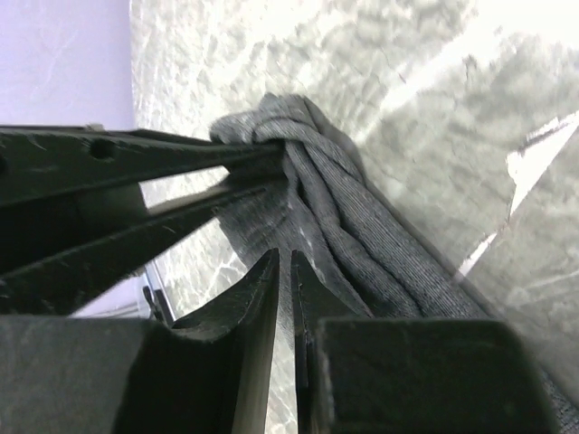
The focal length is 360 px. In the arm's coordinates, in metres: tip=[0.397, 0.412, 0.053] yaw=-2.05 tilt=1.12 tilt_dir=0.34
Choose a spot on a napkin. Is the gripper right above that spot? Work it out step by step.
Napkin: pixel (339, 213)
Going straight down, the gripper lands at: (283, 259)
Gap right in the image ≈ 0.010 m
Gap up in the image ≈ 0.018 m
Image right, in the arm's axes = (cos(yaw), sin(yaw)) = (cos(-2.05), sin(-2.05)) = (-0.461, -0.887)
Image up, in the arm's axes = (-sin(yaw), cos(yaw)) = (0.887, -0.461)
Move = gap right × image right + gap up × image up = 0.010 × (-0.461, -0.887) + 0.018 × (0.887, -0.461) = (0.011, -0.017) m
Goal = tip + move = (0.397, 0.412) + (0.011, -0.017) = (0.408, 0.395) m
Length of the move = √(0.011² + (-0.017)²) = 0.02025 m
Lined up (within 0.02 m)? 0.02025 ≥ 0.02, so no
